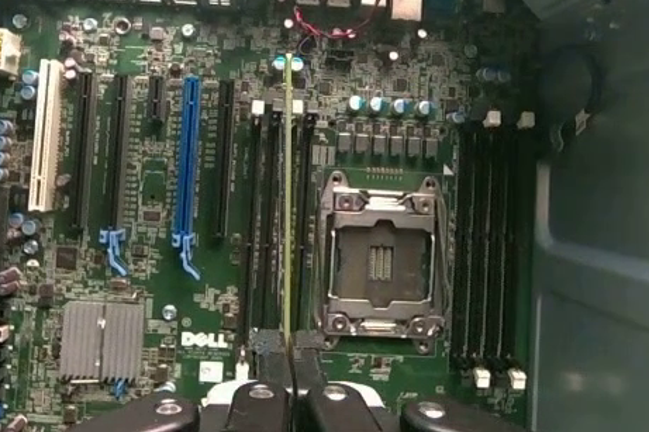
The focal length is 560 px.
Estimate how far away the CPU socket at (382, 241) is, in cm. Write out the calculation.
Real size ≈ 8.4 cm
Opposite edges: (382, 190), (382, 337)
Size in pixels = 337 - 190 = 147 px
Distance = focal length × real size / size in pixels = 560 × 8.4 / 147 = 32.0 cm
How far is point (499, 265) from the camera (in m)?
0.33
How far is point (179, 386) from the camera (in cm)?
31.8
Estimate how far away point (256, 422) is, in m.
0.09
